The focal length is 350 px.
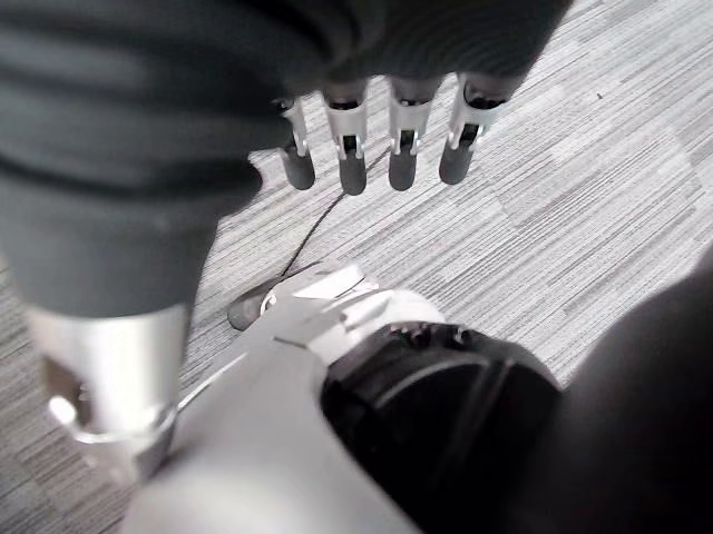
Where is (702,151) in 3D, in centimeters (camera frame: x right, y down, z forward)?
(70.0, -25.6, 66.8)

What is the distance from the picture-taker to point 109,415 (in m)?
0.067

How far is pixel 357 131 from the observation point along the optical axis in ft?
0.503

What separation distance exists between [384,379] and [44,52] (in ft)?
0.328

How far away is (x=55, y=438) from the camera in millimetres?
496

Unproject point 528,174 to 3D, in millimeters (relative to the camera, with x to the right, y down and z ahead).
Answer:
(332, -193, 620)

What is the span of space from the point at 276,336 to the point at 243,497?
3.94 inches

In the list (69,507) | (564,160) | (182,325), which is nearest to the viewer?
(182,325)

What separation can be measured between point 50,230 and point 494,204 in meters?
0.652

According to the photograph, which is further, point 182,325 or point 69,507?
point 69,507

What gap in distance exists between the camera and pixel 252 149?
2.40 inches

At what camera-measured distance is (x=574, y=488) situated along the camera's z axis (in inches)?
2.77

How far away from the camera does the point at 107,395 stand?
2.57 inches

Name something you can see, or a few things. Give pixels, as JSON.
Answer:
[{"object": "carpet", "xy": [602, 189]}]

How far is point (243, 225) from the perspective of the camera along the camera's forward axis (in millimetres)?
556

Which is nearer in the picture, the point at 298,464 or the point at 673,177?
the point at 298,464

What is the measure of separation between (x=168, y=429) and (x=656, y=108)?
0.937 m

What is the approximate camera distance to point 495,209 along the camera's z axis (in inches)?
23.96
